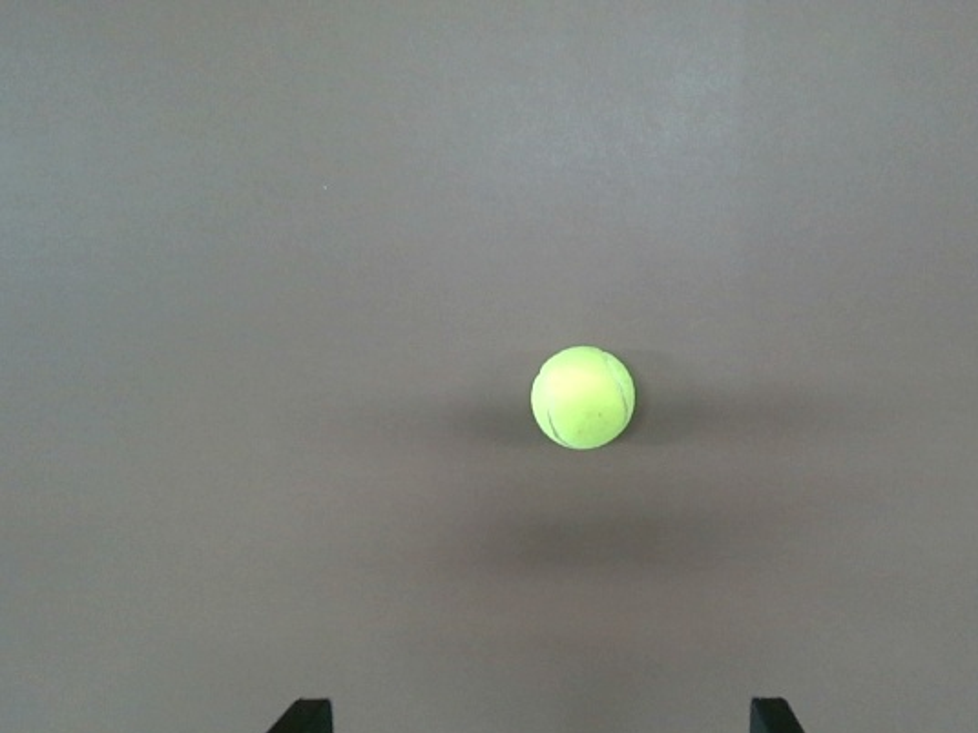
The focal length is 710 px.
Operator: Estimate the gripper-frame move that brings the fingertips to the small fuzzy yellow-green tennis ball.
a: 5 mm right; 72 mm up; 281 mm forward
b: 5 mm right; 72 mm down; 281 mm forward
Robot: a
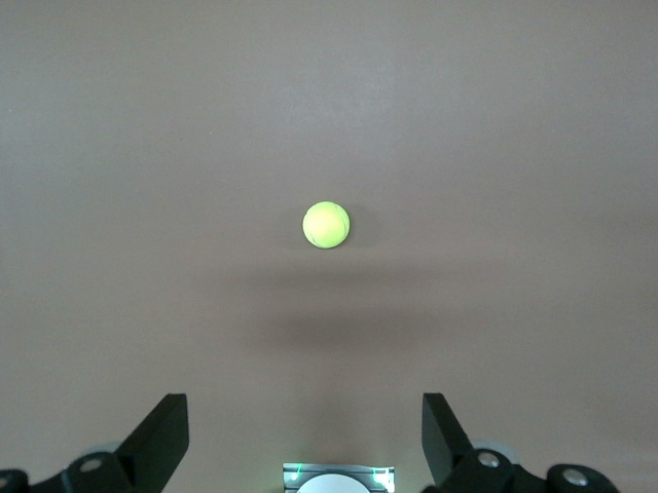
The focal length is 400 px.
Operator: Estimate the gripper-frame move that brings the fingertips to the small fuzzy yellow-green tennis ball.
a: 0 mm right; 63 mm down; 397 mm forward
b: 0 mm right; 63 mm up; 397 mm forward
Robot: b
